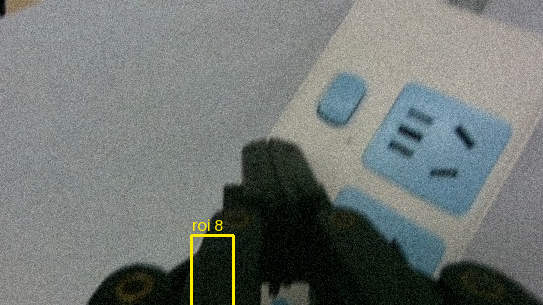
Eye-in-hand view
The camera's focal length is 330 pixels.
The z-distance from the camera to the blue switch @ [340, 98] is 4 in.
